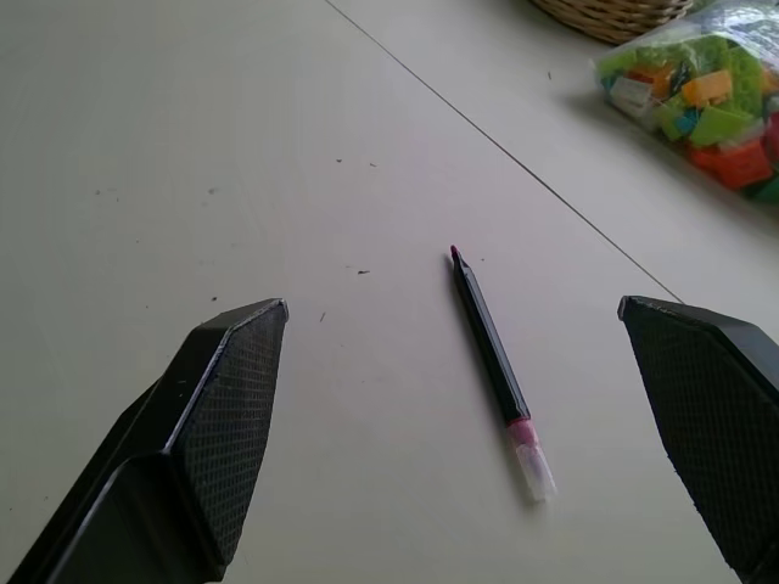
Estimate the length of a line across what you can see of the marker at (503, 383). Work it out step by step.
Real size ≈ 13.9 cm
Endpoints: (455, 246), (544, 498)
Size in the image = √((544 − 455)² + (498 − 246)²) = 267 px
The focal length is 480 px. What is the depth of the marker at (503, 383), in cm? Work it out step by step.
Depth = focal length × real size ÷ size in the image = 480 × 13.9 ÷ 267 = 25.0 cm
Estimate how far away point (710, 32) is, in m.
0.365
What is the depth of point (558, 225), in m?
0.327
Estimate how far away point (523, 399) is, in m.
0.220
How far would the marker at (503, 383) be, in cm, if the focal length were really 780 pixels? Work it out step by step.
Depth = focal length × real size ÷ size in the image = 780 × 13.9 ÷ 267 = 40.6 cm
